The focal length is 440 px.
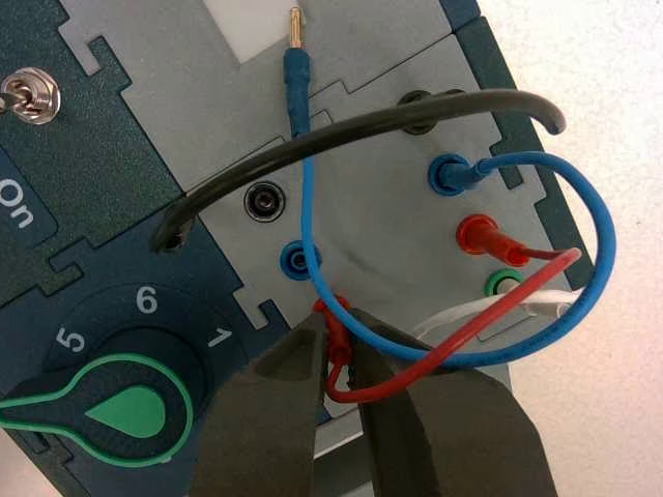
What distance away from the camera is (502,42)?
218mm

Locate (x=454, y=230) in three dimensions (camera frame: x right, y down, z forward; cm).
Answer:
(4.1, -0.6, 15.1)

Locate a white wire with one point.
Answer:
(549, 303)

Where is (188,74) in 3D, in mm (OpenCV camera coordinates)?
(-44, -54, 134)

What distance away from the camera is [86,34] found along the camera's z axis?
129 millimetres

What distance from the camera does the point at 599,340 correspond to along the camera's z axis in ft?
0.860

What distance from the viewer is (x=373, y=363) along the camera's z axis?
0.105m

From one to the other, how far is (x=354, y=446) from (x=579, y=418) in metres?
0.165

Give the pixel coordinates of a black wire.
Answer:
[342, 128]

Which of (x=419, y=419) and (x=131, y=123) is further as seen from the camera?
(x=131, y=123)

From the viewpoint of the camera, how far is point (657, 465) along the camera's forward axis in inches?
11.27

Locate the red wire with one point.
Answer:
(539, 276)

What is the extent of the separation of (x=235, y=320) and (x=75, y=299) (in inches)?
2.21

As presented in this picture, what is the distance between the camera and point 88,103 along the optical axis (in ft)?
0.437

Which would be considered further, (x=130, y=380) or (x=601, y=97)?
(x=601, y=97)

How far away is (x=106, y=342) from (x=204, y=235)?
51mm

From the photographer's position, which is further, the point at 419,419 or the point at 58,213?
the point at 58,213

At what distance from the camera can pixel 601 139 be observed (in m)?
0.233

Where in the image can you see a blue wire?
(592, 206)

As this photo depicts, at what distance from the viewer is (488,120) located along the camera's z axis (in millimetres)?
143

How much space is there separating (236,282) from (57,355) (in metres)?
0.071

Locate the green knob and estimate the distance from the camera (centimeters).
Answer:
(99, 409), 13.5 centimeters
